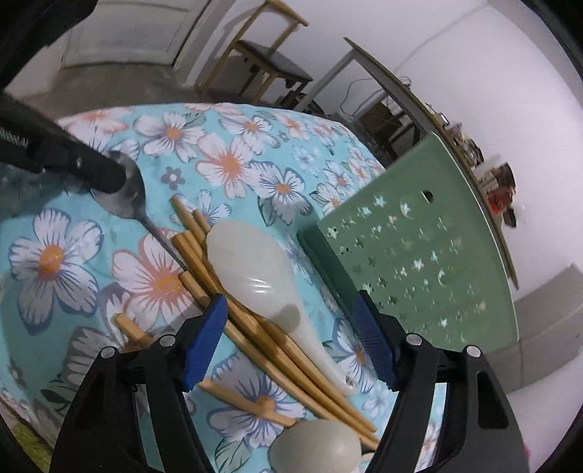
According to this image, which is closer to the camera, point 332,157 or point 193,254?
point 193,254

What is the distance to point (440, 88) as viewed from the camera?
1317mm

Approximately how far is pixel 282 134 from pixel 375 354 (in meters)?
0.258

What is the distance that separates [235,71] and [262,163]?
52.53 inches

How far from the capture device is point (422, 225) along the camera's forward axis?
139 millimetres

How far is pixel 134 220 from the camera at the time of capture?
4.45 inches

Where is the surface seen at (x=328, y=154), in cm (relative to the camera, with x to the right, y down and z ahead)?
(6.2, -13.3, 32.7)

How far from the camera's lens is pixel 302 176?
0.247m

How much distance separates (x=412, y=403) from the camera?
43 millimetres

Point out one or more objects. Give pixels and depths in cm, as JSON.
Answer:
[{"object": "holder", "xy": [419, 255], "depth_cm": 14.6}, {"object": "chopsticks", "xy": [255, 328], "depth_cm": 12.7}, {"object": "paddle handle", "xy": [321, 349], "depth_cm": 14.9}]

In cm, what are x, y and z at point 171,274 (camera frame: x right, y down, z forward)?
(-6.8, 2.0, 11.6)

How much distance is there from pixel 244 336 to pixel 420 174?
0.154m

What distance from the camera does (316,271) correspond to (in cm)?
18.9

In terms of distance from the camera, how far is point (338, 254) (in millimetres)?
188

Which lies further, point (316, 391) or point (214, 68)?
point (214, 68)

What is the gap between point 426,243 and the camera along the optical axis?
0.140 metres

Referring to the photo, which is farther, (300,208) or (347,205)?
(300,208)

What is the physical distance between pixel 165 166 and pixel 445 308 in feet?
0.794
